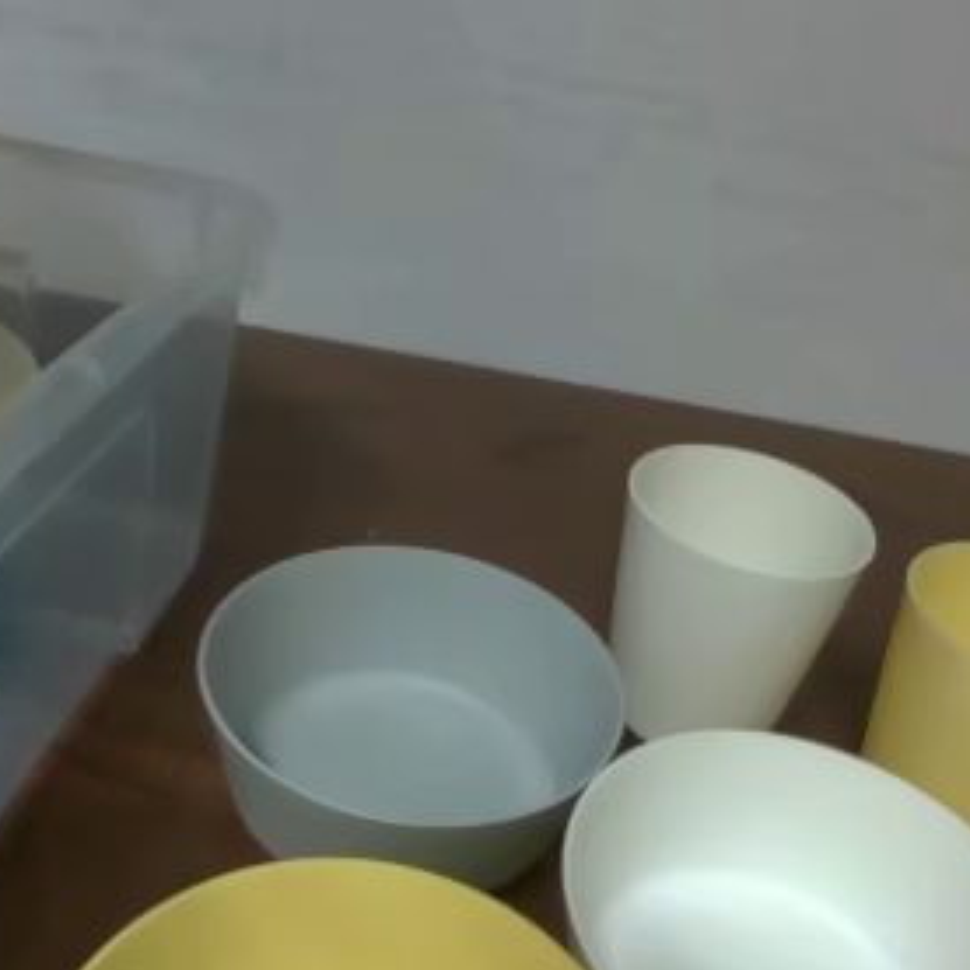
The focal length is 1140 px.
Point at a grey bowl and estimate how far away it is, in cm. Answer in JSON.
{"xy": [407, 681], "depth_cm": 38.1}
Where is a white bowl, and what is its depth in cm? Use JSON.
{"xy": [789, 894], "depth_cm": 31.8}
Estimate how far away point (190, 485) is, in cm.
38.2
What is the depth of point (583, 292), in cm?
59.5
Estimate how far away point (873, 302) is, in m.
0.581
